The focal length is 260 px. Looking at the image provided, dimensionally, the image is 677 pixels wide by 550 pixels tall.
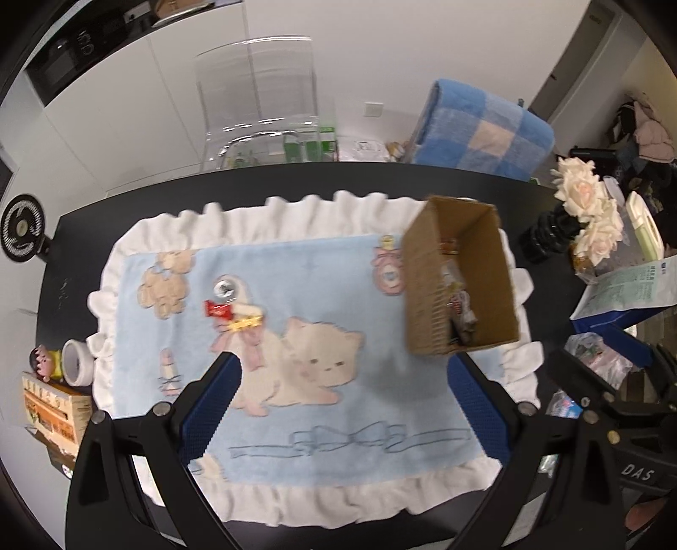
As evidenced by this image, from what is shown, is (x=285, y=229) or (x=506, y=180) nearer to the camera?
(x=285, y=229)

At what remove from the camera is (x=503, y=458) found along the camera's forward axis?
5.5 centimetres

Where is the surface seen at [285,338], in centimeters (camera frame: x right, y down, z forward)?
(-9.0, 8.9, 38.1)

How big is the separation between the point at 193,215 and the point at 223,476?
466mm

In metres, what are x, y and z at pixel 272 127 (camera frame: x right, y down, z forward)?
(-0.295, -0.625, 0.909)

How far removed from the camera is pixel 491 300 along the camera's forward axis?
33.1 cm

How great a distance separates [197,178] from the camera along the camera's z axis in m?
0.472

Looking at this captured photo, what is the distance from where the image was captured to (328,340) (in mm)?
385

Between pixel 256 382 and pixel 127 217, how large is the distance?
481mm

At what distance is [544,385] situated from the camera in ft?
1.251

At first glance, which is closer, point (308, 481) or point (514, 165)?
point (308, 481)

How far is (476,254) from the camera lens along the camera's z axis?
369 mm

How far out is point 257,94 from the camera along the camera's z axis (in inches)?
36.79

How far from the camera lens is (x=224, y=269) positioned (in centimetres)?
40.5

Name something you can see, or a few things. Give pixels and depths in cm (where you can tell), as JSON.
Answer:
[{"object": "blue mat", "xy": [322, 271], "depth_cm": 41.8}, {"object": "tape roll", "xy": [76, 362]}, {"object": "printed carton", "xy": [55, 406]}, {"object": "yellow clip", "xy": [248, 325], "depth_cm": 37.8}, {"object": "red sweet wrapper", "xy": [218, 310], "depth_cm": 37.5}, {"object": "open cardboard box", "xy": [423, 288], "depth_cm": 33.4}]

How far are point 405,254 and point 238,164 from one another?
121.2 cm

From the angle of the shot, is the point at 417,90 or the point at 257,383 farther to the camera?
the point at 417,90

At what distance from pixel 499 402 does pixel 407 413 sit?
333 millimetres
